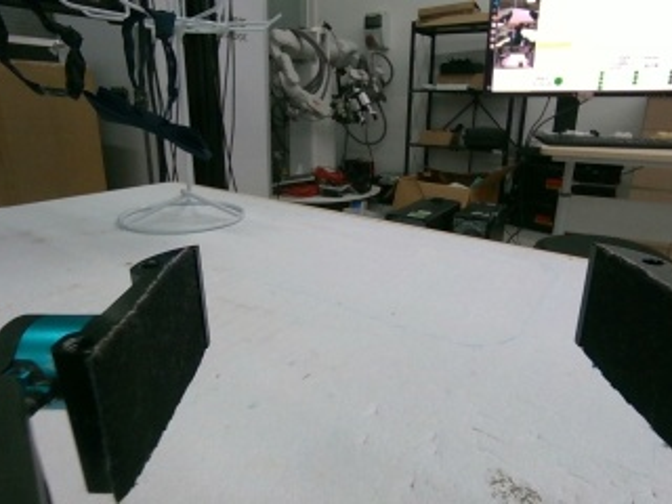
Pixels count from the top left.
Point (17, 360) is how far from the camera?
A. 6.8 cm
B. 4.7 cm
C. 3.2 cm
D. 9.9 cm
A. 6.8 cm
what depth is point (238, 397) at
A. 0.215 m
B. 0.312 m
A. 0.215 m
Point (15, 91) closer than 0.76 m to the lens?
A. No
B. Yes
A. No
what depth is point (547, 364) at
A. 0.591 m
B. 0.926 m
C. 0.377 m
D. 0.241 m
D. 0.241 m
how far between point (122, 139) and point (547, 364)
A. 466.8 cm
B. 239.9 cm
B. 239.9 cm
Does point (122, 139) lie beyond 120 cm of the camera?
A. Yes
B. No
A. Yes
